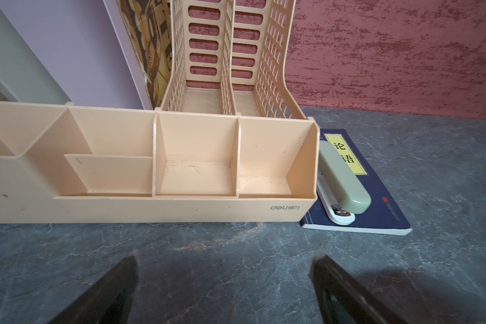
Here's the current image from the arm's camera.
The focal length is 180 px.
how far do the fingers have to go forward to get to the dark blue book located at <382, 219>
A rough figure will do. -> 10 centimeters from the fingertips.
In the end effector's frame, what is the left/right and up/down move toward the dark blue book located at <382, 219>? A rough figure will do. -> It's 19 centimeters right and 7 centimeters down.
